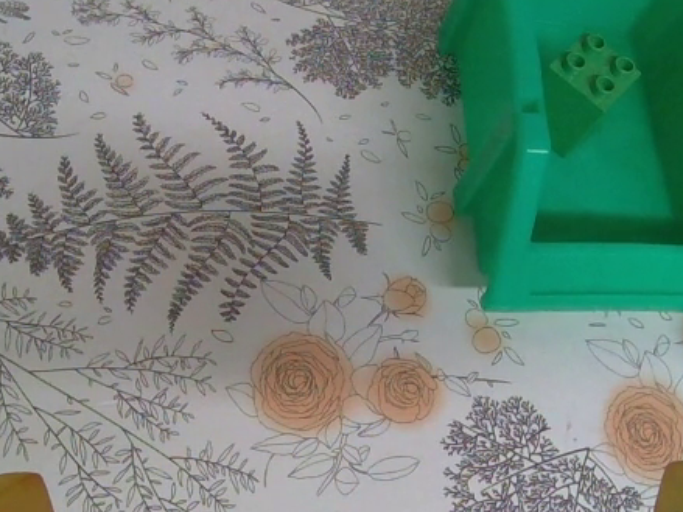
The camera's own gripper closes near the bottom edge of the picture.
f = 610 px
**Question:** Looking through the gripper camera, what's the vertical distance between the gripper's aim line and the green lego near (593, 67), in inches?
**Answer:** Up: 1.5 inches.

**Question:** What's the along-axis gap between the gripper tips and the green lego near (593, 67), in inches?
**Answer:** About 8.2 inches.

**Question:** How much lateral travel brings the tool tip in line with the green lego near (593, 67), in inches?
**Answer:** Right: 4.3 inches.

